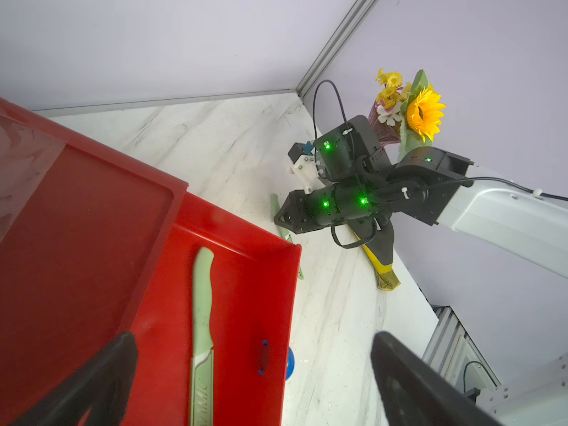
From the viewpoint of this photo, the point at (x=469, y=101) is 0.543 metres away.
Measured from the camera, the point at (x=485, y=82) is 0.519 metres away.
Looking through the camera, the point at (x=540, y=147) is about 0.502 metres away.
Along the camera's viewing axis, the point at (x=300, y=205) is 0.406 metres out.
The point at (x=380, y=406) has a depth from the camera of 0.467 metres.
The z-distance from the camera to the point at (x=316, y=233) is 0.548 metres.
